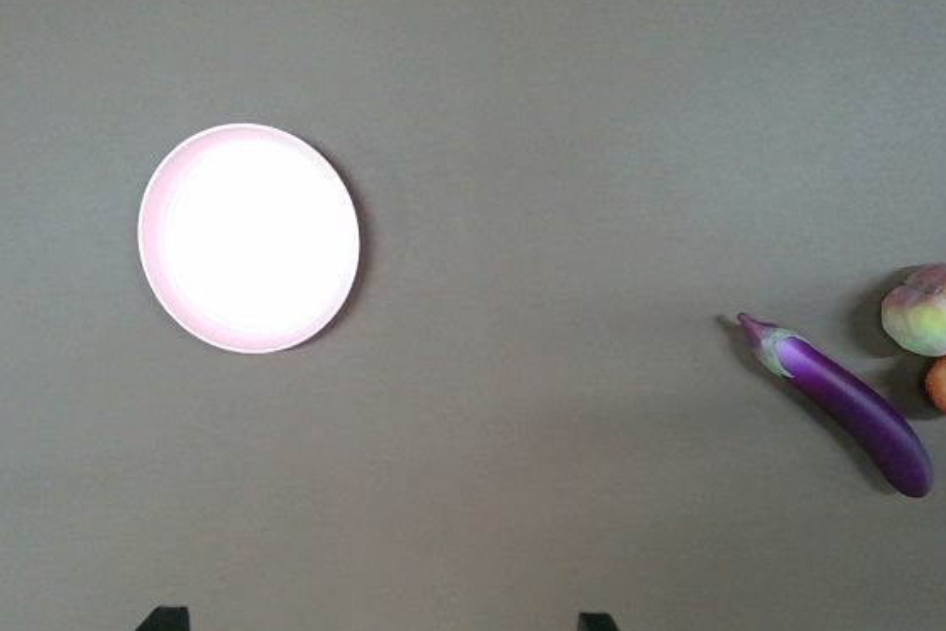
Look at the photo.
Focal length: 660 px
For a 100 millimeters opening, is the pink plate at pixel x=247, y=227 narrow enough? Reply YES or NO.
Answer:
NO
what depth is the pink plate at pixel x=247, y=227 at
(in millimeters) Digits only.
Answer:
593
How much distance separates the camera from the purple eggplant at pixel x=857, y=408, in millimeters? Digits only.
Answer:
586
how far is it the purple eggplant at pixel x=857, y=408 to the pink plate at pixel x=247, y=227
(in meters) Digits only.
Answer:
0.574
